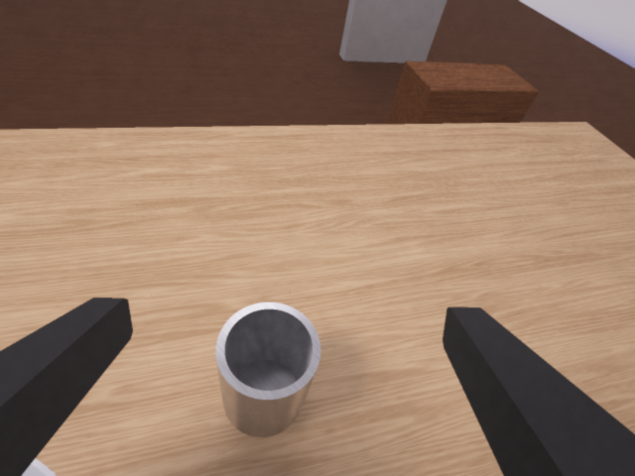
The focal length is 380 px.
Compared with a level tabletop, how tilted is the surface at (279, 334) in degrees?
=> 89
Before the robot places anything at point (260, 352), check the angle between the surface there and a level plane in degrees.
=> 88
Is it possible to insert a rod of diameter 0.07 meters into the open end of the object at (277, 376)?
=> no
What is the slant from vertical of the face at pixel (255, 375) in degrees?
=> 90
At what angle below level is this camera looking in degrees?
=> 47
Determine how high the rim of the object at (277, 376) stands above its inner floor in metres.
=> 0.06
